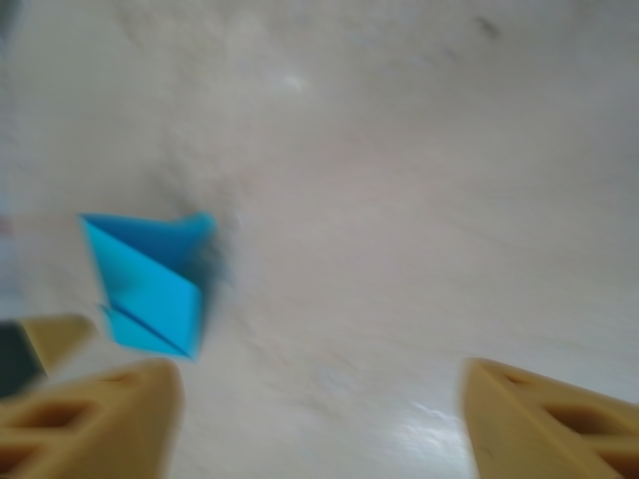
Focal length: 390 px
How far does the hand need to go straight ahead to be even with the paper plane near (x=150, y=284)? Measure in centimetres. 16.9 centimetres
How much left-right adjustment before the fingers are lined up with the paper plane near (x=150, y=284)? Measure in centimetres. 12.4 centimetres left
